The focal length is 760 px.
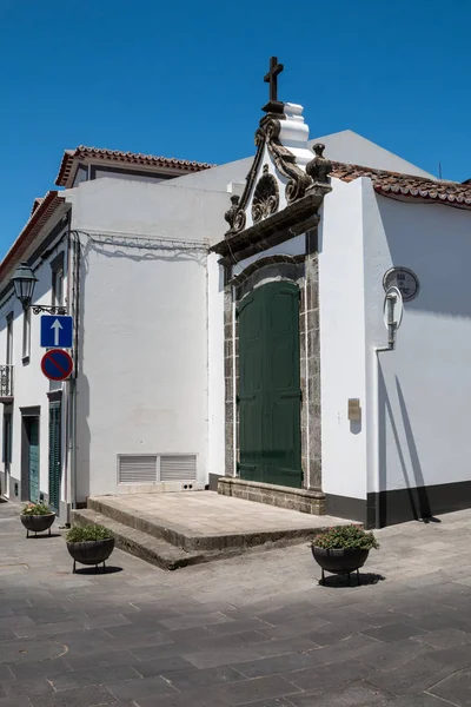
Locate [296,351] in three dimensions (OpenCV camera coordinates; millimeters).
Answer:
(909, -26, 11398)

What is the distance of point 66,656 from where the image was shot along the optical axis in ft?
17.9

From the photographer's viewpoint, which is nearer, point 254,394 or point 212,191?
point 254,394

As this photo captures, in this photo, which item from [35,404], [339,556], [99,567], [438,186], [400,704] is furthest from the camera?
[35,404]

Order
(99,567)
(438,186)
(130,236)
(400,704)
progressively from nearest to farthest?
(400,704)
(99,567)
(438,186)
(130,236)

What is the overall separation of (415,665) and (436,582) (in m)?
2.27

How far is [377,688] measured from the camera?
466 cm

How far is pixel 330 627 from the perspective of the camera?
236 inches

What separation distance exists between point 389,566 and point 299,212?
5403mm

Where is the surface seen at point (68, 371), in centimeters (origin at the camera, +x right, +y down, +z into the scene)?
(-279, 31, 1272)

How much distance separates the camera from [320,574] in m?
7.93

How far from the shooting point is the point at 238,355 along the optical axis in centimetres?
1336

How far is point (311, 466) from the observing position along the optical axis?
35.4ft

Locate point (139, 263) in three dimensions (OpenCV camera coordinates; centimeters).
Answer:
(-182, -171, 1444)

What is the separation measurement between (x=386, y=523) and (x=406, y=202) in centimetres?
417

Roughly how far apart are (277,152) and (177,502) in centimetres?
591

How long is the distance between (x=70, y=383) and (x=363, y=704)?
33.3 feet

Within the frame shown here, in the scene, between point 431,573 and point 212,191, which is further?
point 212,191

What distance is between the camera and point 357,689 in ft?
15.3

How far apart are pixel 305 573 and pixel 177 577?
1.43 metres

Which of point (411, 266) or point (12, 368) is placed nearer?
point (411, 266)

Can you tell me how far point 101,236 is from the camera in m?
14.2

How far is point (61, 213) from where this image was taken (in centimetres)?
1481
